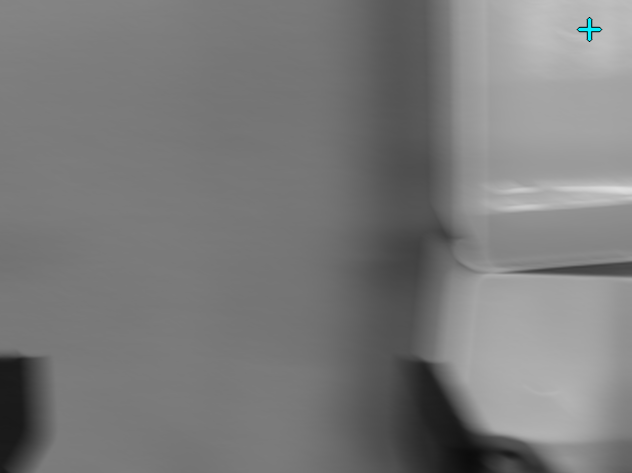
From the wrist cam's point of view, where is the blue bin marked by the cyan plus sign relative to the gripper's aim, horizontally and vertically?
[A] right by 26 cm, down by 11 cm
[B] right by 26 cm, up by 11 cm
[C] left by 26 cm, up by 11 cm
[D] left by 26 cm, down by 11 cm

B

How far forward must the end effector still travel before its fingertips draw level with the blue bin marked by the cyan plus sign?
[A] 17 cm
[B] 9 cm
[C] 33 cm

C

